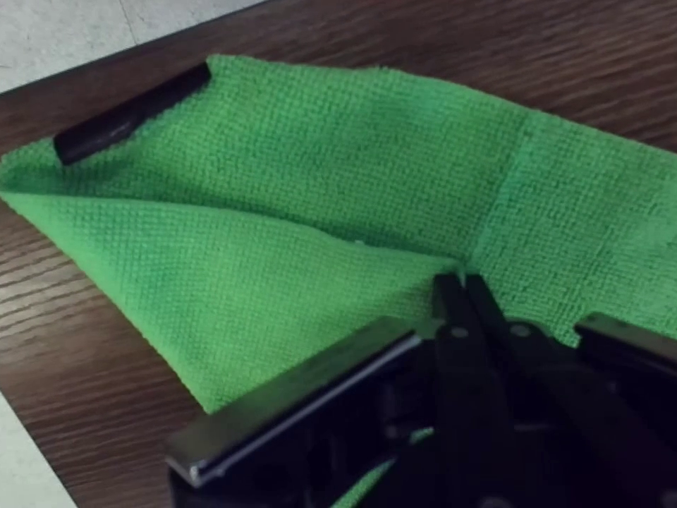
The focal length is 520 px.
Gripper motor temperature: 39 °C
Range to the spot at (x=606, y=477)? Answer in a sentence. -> By my estimate, the spot at (x=606, y=477) is 0.08m from the camera.
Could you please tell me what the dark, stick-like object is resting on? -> The dark, stick-like object is resting on the cloth.
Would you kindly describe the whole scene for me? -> A green cloth with a folded-over section lies on a dark wood-grain surface, with a short dark cylindrical object near one of its corners. A black gripper reaches in from the bottom of the view, with its tips at the cloth. A pale floor shows at the left corners of the picture.
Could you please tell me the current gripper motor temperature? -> It is 39 °C.
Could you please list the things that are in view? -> In view are a green cloth, a dark cylindrical object, a black gripper, a dark wood-grain surface and a pale floor.
